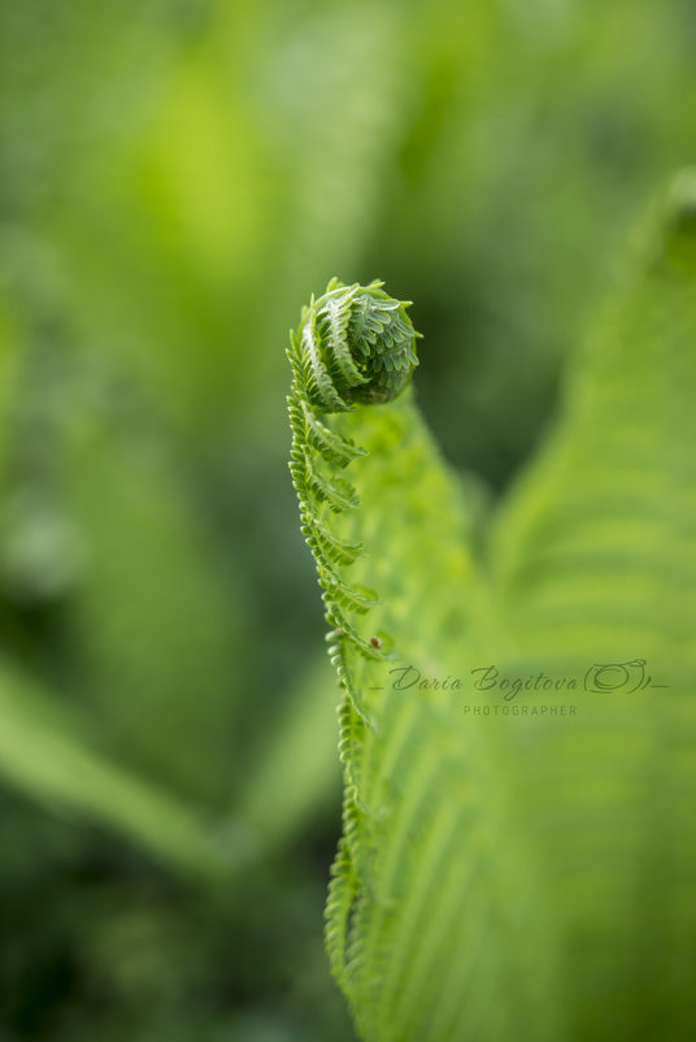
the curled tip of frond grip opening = 2.5 cm
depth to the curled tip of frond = 30.8 cm
